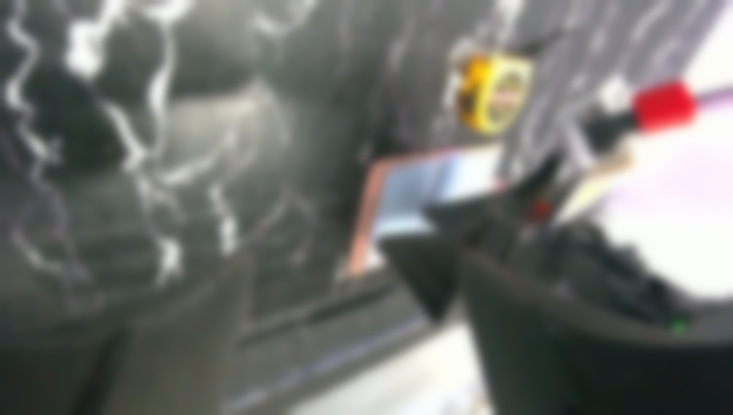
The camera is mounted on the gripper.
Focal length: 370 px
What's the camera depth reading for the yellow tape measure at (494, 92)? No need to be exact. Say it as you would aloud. two hundred seventy-one millimetres
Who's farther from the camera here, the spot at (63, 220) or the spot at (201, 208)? the spot at (201, 208)
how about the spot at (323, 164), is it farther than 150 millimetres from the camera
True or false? true
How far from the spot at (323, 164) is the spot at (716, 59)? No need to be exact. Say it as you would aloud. six hundred ninety-five millimetres
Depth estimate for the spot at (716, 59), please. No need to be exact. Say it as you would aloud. five hundred seventy-two millimetres
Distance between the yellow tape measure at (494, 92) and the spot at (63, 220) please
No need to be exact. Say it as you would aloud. two hundred seventy millimetres
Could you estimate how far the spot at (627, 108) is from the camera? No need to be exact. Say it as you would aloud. one hundred sixty-one millimetres
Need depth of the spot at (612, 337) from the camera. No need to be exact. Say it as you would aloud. sixty-one millimetres
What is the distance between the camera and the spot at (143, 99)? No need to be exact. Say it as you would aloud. one hundred sixty millimetres
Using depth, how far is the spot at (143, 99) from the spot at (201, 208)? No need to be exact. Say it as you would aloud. sixty-five millimetres
